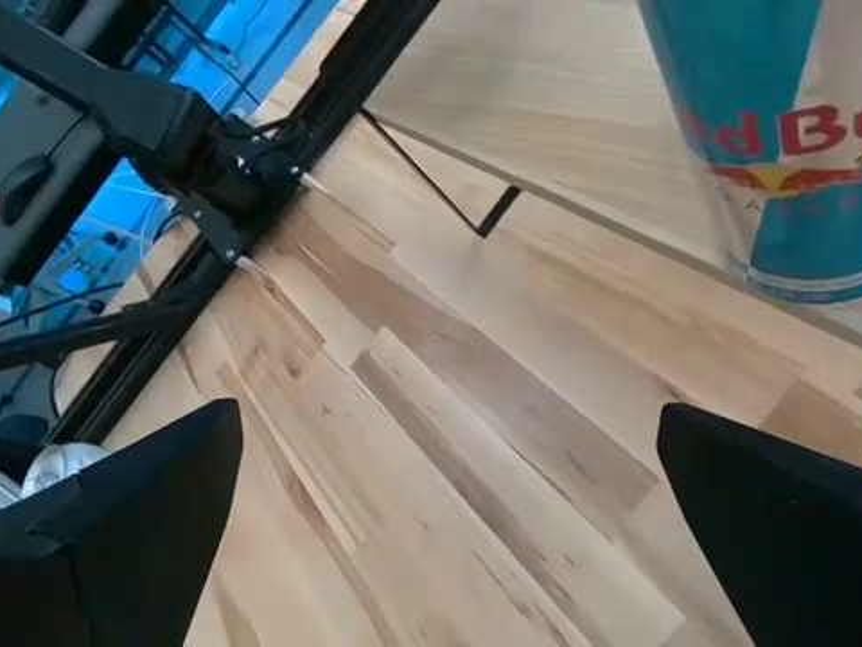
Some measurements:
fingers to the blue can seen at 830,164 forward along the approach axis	0.019 m
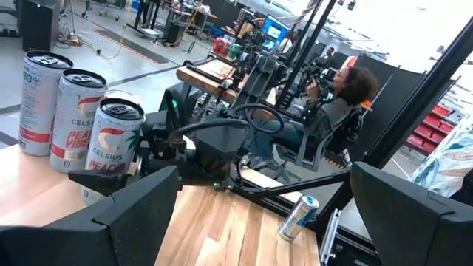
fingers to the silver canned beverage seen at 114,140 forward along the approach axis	0.192 m
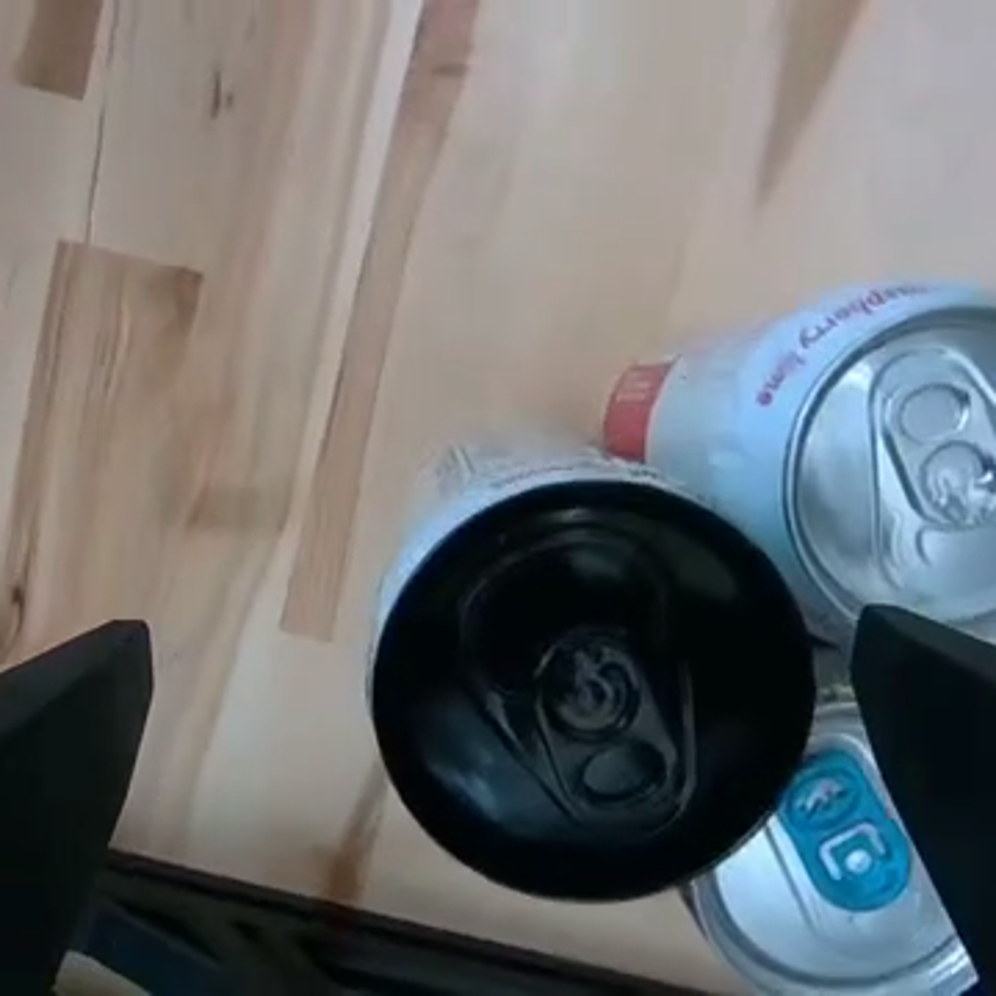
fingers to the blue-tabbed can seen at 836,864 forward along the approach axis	0.013 m
